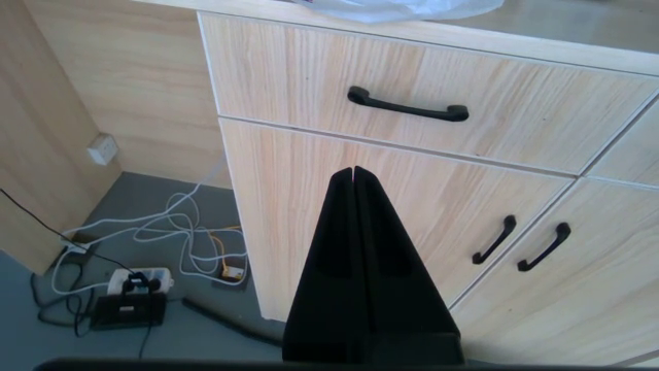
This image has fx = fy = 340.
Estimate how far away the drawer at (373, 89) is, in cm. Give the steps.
True size ≈ 41.2 cm
Opposite edges: (210, 64), (620, 127)
Size in the image = √((620 − 210)² + (127 − 64)²) = 415 px
Depth = focal length × true size ÷ size in the image = 340 × 41.2 ÷ 415 = 33.8 cm
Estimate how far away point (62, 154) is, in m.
1.043
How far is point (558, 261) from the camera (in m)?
0.520
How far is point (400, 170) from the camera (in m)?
0.425
